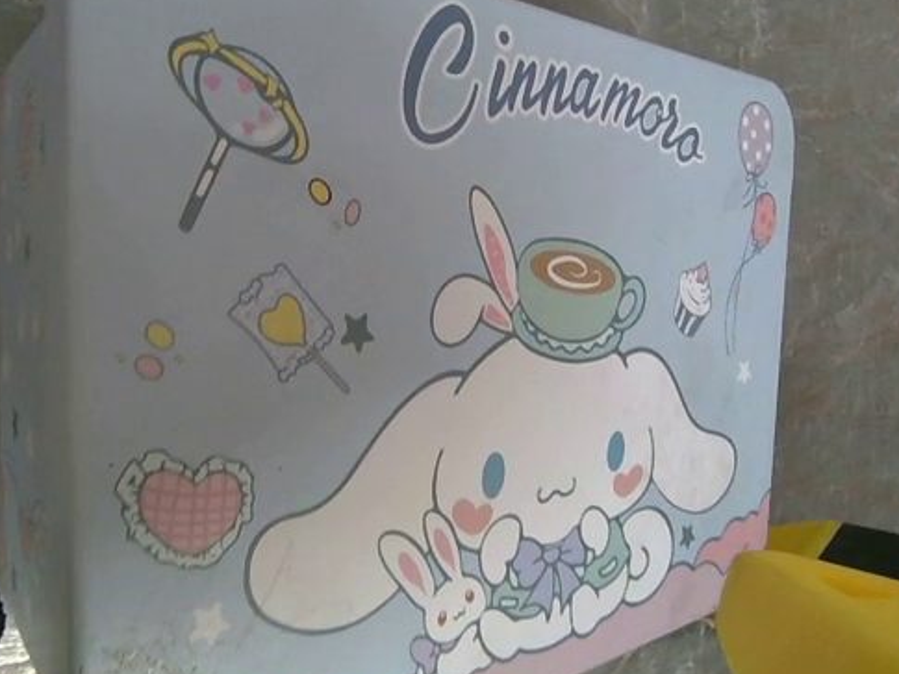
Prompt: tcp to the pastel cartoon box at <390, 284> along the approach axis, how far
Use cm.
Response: That'd be 3.7 cm.

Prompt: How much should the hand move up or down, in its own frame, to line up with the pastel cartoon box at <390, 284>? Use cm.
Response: The gripper should go 2.6 cm up.

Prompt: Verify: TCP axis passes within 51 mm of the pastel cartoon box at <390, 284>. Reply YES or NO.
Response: YES

